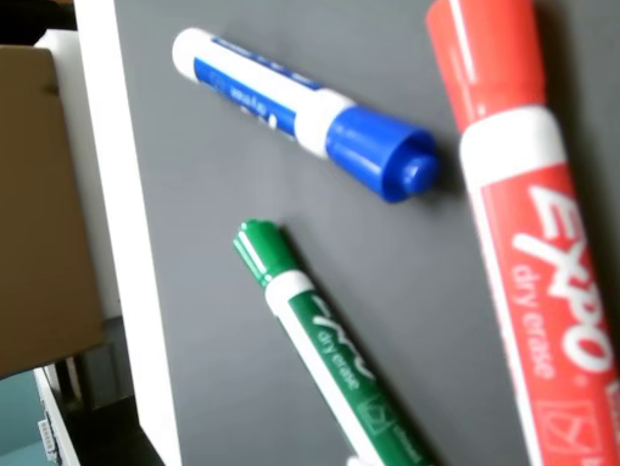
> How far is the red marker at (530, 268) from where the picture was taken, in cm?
~7.2 centimeters
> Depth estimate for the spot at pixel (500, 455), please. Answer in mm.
~102 millimeters
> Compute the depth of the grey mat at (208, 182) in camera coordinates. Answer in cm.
~21.1 centimeters
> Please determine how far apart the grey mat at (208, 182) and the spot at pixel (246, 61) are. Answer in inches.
~3.3 inches
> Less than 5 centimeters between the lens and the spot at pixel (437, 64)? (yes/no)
No
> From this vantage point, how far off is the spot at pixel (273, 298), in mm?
~153 millimeters
